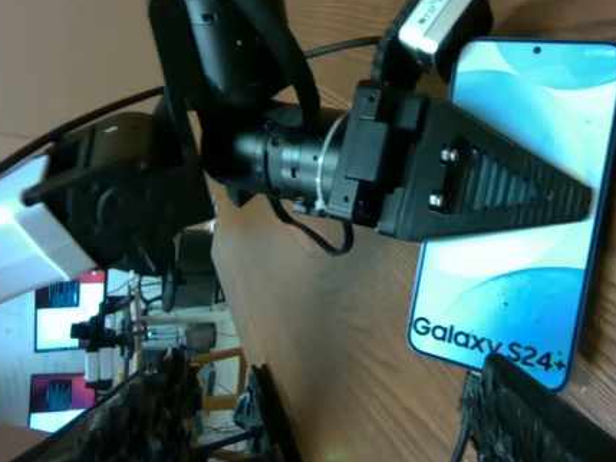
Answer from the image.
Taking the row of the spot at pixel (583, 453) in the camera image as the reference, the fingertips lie above it.
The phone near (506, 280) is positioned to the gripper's right.
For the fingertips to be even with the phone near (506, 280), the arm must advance 122 millimeters.
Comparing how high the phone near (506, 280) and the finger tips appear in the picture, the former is higher.
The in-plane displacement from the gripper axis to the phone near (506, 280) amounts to 79 millimeters to the right and 58 millimeters down.
